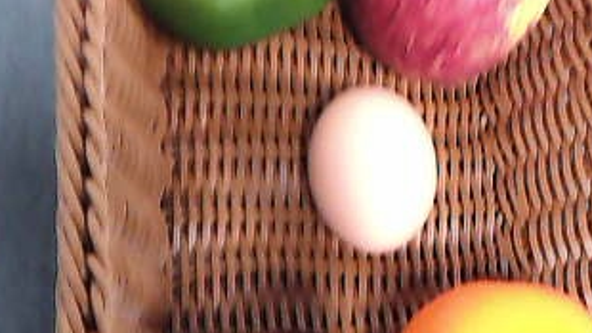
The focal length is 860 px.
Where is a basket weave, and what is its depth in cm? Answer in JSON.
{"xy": [193, 247], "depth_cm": 29.5}
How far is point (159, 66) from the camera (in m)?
0.311
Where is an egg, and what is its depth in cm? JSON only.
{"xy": [373, 171], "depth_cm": 28.4}
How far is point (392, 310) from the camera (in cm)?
31.1
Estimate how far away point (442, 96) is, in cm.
34.8
